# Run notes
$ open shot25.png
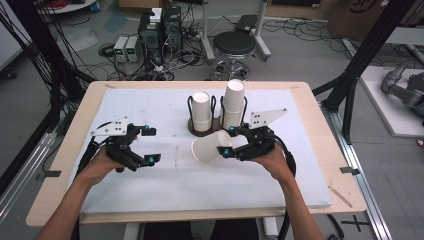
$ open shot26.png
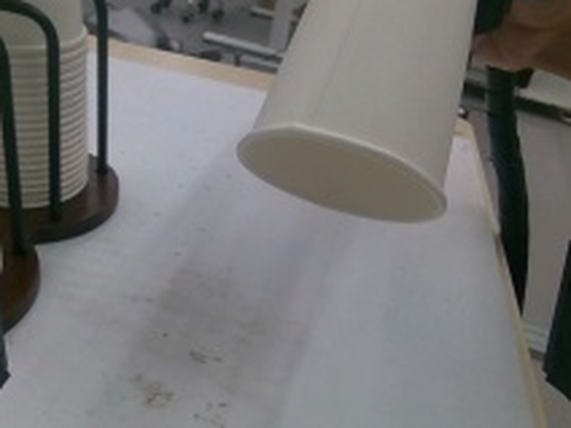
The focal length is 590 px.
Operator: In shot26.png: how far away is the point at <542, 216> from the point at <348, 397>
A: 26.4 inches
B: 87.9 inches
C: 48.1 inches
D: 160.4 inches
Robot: B
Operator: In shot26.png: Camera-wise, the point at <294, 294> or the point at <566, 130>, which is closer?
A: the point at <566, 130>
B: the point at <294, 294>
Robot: B
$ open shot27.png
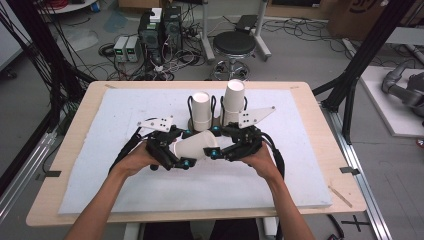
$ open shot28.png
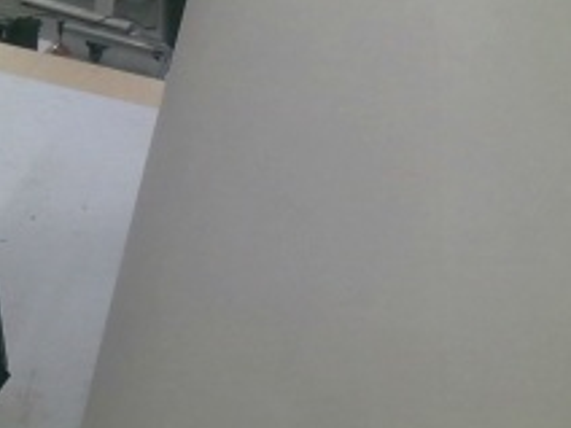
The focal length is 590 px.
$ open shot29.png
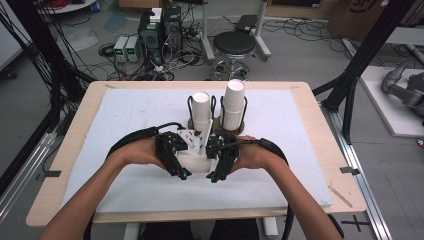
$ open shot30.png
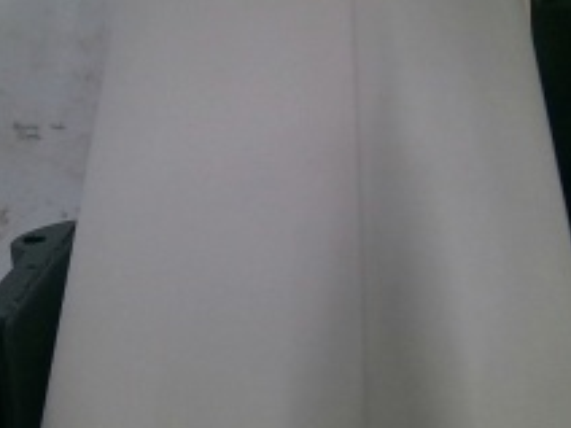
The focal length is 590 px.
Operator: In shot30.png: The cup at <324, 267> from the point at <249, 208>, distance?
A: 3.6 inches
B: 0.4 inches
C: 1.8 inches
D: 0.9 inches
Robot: B
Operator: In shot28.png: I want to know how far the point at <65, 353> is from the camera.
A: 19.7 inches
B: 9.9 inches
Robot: B
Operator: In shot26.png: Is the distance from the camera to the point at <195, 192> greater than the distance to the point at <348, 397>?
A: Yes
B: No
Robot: A
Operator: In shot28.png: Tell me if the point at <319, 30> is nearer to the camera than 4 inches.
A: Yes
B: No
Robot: A
